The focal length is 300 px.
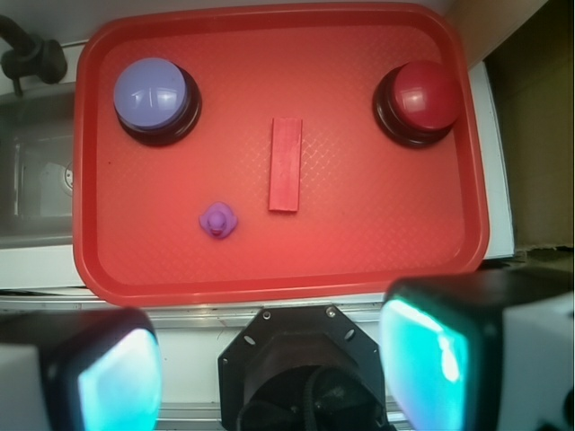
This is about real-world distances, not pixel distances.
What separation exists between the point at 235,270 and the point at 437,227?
20.5 centimetres

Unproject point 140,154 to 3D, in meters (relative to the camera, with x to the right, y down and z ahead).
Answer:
(-0.132, -0.065, 0.291)

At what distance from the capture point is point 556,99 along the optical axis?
0.25 m

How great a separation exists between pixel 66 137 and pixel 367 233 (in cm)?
32.2

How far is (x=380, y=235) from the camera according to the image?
0.949ft

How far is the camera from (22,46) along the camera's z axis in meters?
0.26

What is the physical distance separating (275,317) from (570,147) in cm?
31.2

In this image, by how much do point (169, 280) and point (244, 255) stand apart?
0.08 metres

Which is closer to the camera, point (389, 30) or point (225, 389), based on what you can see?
point (225, 389)

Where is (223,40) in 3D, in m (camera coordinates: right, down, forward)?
(-0.052, -0.187, 0.302)

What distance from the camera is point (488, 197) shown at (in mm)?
302

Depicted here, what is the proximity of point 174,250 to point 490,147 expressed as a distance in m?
0.35

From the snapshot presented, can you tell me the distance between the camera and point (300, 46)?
304 mm

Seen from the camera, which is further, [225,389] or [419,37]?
[419,37]

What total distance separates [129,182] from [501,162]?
1.285ft

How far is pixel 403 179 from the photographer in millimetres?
295

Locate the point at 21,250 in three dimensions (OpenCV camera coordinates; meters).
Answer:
(-0.257, 0.031, 0.283)

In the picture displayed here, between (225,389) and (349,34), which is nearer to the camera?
(225,389)

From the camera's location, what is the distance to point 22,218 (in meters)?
0.29

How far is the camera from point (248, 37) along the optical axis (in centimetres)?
30.3

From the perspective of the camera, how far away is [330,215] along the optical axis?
0.29 m
